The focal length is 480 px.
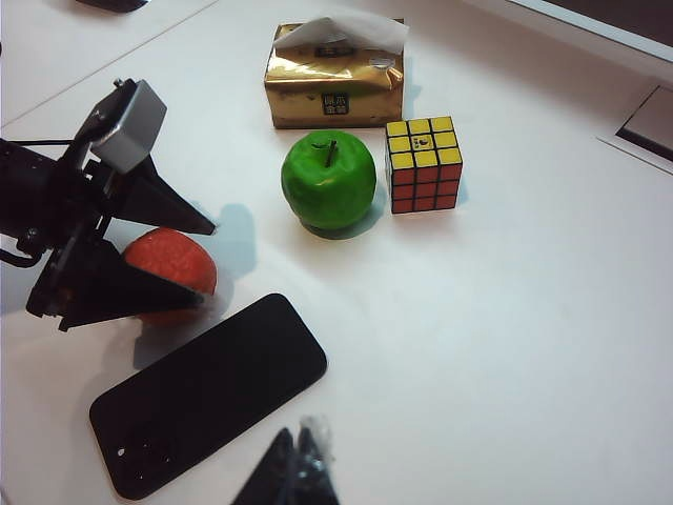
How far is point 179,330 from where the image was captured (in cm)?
38.4

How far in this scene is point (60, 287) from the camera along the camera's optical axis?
10.87 inches

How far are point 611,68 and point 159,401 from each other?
1.786 ft

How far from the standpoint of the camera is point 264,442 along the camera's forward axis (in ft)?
1.09

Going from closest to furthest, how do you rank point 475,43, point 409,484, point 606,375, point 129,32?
1. point 409,484
2. point 606,375
3. point 475,43
4. point 129,32

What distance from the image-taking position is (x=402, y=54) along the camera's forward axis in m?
0.46

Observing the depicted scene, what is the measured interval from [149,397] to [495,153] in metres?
0.37

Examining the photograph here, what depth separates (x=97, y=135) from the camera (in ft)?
0.86

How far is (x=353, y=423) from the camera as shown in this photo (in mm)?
334

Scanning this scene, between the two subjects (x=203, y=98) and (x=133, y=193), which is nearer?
(x=133, y=193)

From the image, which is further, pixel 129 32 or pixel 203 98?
pixel 129 32

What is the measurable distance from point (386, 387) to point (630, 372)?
17.2 cm

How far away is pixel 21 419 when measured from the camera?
355 mm

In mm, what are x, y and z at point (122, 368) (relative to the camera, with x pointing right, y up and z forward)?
(-170, -91, 370)

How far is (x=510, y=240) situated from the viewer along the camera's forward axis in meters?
0.41

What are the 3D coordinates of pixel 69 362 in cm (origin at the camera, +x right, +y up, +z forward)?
(-21.4, -8.7, 37.7)

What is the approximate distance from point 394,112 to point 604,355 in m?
0.28

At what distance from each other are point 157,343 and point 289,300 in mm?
109

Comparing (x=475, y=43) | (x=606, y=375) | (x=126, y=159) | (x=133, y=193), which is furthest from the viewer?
(x=475, y=43)

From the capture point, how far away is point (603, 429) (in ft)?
1.05

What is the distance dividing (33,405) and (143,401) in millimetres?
90

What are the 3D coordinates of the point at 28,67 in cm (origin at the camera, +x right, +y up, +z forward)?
(-39.6, 23.1, 60.4)

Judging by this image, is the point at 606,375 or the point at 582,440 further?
the point at 606,375
